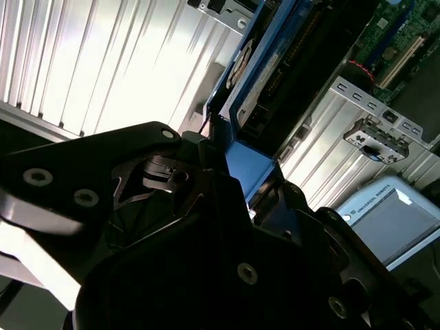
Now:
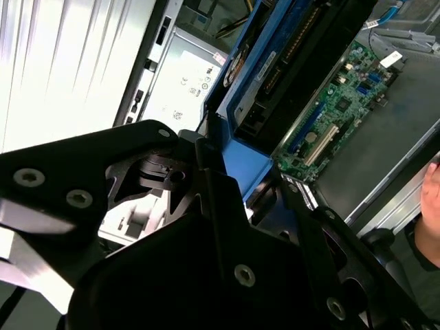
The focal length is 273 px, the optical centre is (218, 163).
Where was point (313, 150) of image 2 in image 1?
[389, 71]
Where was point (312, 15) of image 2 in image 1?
moved
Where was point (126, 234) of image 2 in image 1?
hidden
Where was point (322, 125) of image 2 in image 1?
[403, 39]
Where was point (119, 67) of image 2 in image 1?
out of view
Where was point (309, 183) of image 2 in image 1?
hidden
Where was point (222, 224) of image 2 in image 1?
on the gripper
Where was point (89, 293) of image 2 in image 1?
on the gripper
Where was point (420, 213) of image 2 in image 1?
out of view
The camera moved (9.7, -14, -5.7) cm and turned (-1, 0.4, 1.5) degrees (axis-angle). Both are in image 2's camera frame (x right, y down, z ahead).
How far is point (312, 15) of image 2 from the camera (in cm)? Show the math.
Same point in image 1: it moved, so can't triangulate
Depth ≈ 11.1 cm
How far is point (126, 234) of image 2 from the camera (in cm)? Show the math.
Same point in image 1: hidden, so can't triangulate
Depth ≈ 56.0 cm
